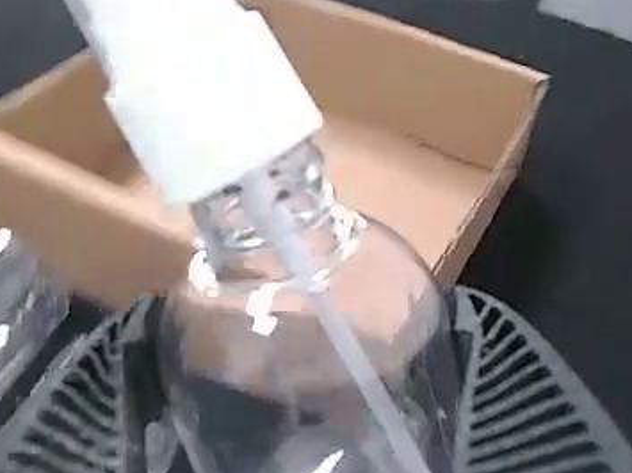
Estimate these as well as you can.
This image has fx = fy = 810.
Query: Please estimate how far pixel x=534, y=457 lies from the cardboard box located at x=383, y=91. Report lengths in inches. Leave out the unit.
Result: 10.3
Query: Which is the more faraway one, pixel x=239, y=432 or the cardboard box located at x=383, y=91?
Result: cardboard box located at x=383, y=91
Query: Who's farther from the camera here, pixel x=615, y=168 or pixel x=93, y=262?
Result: pixel x=615, y=168
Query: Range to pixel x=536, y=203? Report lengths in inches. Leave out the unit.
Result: 13.1
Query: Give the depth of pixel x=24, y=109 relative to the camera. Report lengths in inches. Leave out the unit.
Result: 11.0
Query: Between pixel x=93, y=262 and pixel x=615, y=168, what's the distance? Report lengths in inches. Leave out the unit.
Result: 8.8
